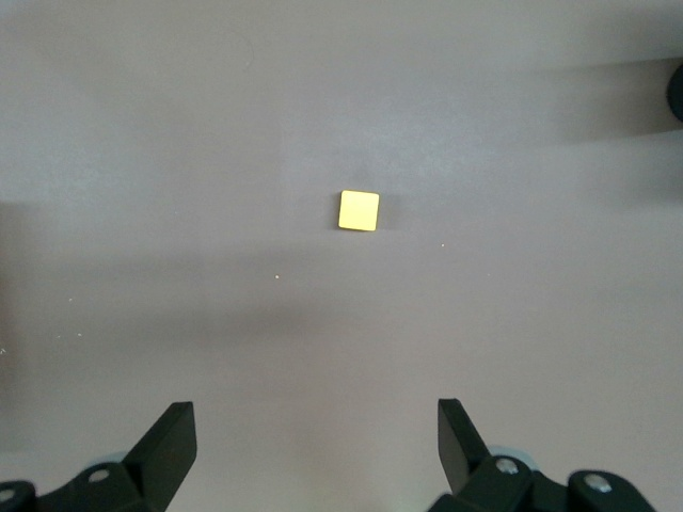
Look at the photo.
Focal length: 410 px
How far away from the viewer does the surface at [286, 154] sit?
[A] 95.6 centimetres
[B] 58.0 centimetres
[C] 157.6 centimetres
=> B
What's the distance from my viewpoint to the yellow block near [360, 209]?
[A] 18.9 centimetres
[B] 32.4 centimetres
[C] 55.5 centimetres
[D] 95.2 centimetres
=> C
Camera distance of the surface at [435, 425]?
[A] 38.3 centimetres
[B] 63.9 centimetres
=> B
